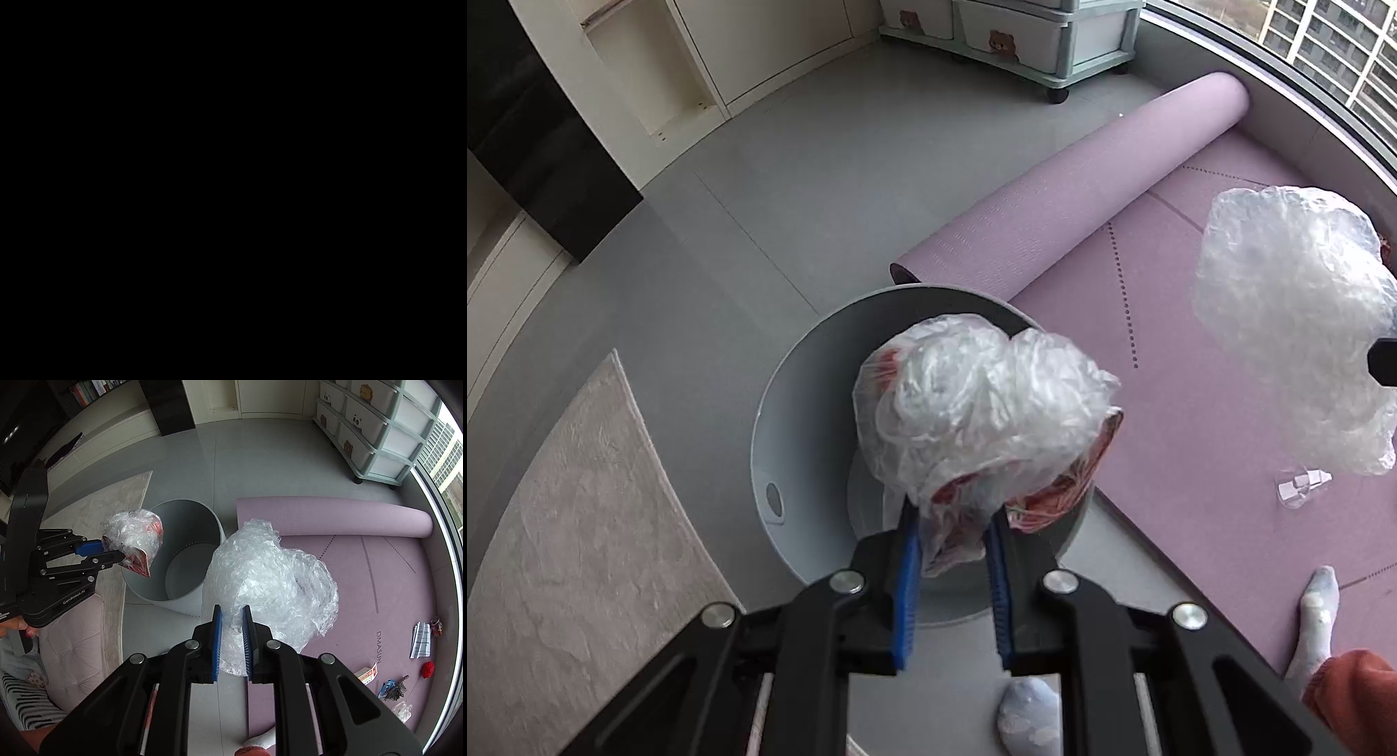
**The wad @ x=1296, y=322 and the surface at x=1101, y=509: how much farther off is the second one?
[1] 14 centimetres [2] 37 centimetres [3] 23 centimetres [4] 61 centimetres**
[2] 37 centimetres

**Tell me how far into the scene the surface at x=884, y=145 sits, measured from the camera.
[1] 168 centimetres [2] 788 centimetres [3] 78 centimetres [4] 364 centimetres**
[3] 78 centimetres

**how much deeper in the frame is the surface at x=1238, y=623 than the surface at x=958, y=351
[1] 28 centimetres [2] 13 centimetres**
[1] 28 centimetres

**How far back from the lens is the grey round bin @ x=786, y=404?
[1] 47 centimetres [2] 30 centimetres**
[2] 30 centimetres

**Let me know the depth of the surface at x=717, y=172.
[1] 41 centimetres [2] 83 centimetres [3] 10 centimetres [4] 20 centimetres**
[2] 83 centimetres

**Need depth of the surface at x=831, y=306 from the camera.
[1] 31 centimetres [2] 63 centimetres [3] 130 centimetres [4] 15 centimetres**
[2] 63 centimetres

